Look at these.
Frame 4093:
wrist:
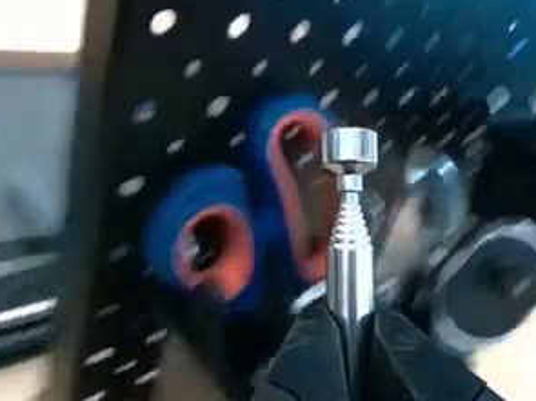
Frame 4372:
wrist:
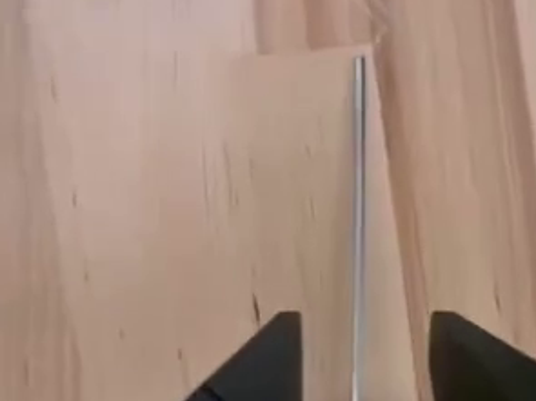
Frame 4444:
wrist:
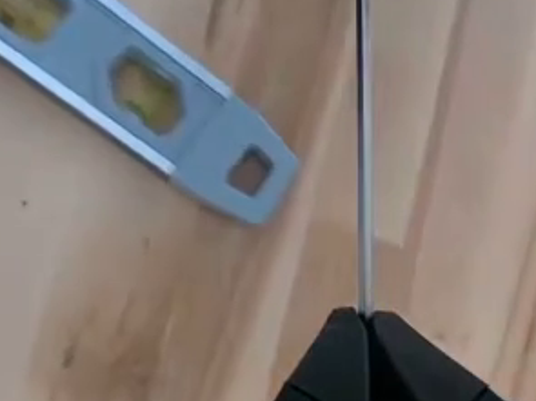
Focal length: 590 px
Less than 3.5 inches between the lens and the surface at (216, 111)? No.
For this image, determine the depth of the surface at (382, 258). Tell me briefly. Estimated at 9.7 inches.
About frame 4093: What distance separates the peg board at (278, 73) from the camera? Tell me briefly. Its depth is about 7.7 inches.
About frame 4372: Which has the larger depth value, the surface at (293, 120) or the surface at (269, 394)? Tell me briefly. The surface at (293, 120) is more distant.
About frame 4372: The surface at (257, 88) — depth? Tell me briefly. Its depth is about 6.1 inches.
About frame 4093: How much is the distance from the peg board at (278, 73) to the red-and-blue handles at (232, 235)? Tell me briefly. About 2.2 inches apart.
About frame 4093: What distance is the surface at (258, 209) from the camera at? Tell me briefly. Looks like 8.0 inches.
